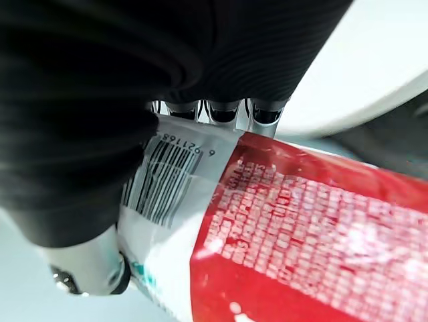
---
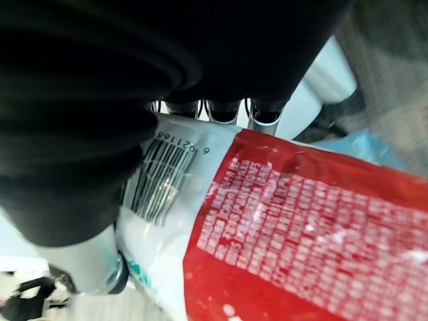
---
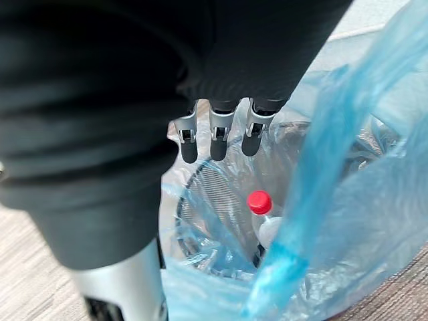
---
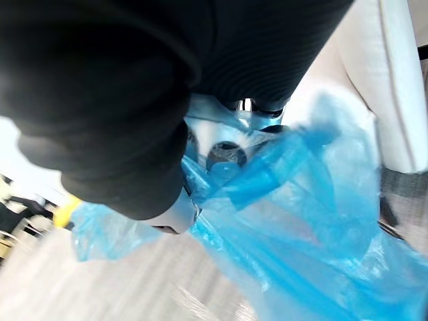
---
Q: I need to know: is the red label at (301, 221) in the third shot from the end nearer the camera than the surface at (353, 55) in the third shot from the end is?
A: yes
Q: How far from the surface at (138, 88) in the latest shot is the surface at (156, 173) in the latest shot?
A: 27 mm
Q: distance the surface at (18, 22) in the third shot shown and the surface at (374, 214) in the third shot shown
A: 195 mm
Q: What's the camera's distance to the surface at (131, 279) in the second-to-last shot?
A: 68 mm
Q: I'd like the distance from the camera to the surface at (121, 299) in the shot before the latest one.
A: 68 mm
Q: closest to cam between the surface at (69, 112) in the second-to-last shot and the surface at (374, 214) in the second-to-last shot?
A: the surface at (69, 112) in the second-to-last shot
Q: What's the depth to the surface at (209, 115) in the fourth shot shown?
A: 92 mm
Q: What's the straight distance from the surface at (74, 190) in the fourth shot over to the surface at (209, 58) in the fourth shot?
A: 56 mm
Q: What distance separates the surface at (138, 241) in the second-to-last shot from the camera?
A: 65 mm
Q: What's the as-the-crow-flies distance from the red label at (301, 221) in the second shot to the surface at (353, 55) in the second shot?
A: 738 mm
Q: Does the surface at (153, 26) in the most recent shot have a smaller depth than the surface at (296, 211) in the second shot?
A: yes
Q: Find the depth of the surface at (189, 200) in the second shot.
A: 72 mm
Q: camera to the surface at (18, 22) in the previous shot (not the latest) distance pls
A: 34 mm
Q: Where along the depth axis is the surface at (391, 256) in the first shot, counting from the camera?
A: 57 mm
